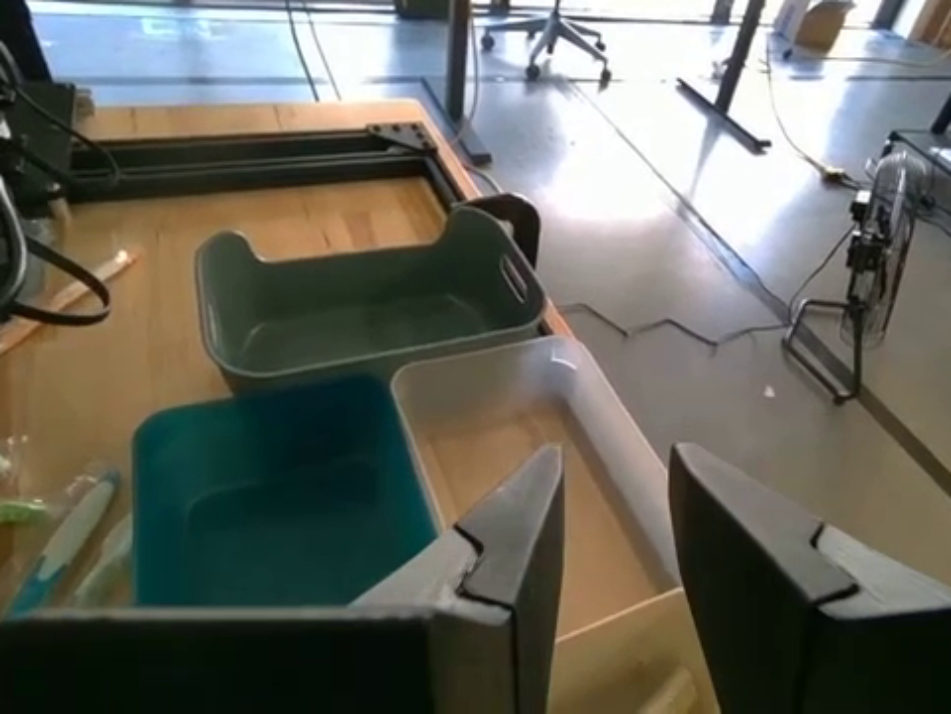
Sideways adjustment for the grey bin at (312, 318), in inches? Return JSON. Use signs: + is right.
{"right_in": -7.9}
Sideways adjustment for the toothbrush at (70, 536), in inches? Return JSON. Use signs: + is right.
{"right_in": -10.5}
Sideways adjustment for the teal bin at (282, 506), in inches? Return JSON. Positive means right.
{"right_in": -6.9}
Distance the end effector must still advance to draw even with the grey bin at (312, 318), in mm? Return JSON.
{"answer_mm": 360}
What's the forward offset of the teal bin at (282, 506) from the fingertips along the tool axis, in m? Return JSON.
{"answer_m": 0.221}
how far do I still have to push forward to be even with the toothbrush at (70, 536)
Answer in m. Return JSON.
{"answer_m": 0.178}
